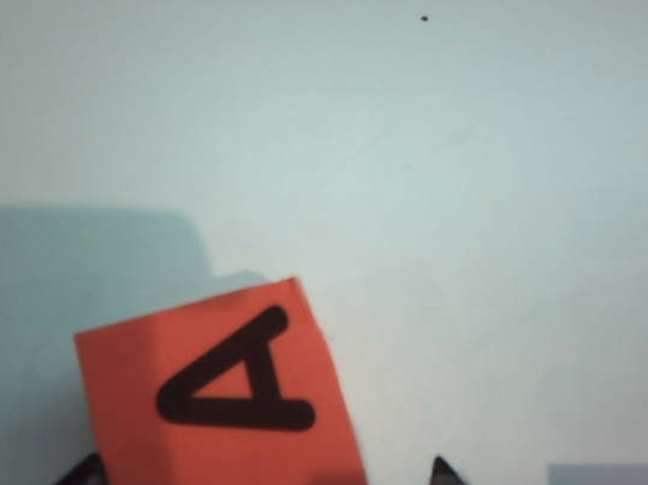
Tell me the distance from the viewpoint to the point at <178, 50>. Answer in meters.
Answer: about 0.179 metres
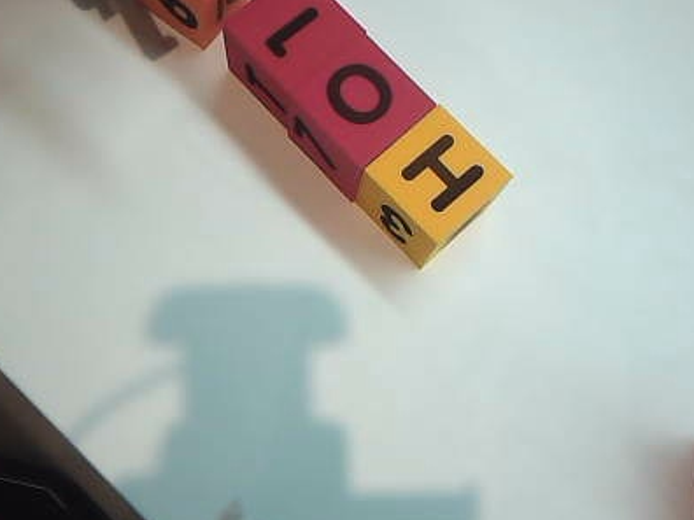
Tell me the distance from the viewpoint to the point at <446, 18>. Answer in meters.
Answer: about 0.446 metres
